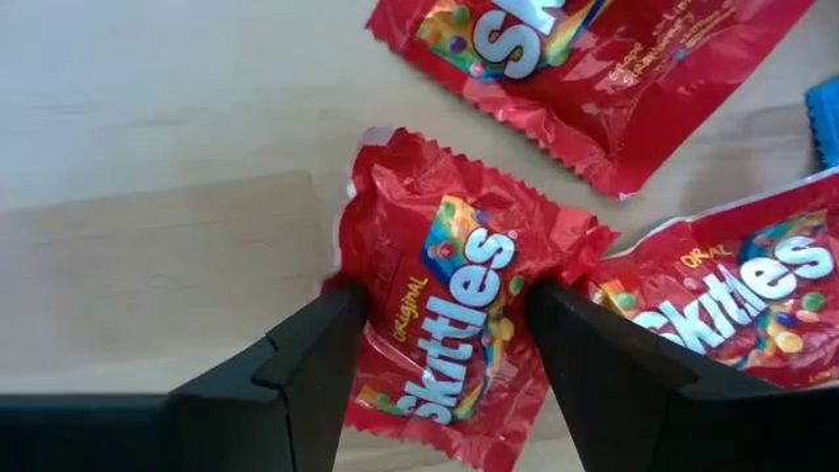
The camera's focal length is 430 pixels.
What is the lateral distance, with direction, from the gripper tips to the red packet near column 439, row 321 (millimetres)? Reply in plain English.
Roughly 5 mm left for the red packet near column 439, row 321.
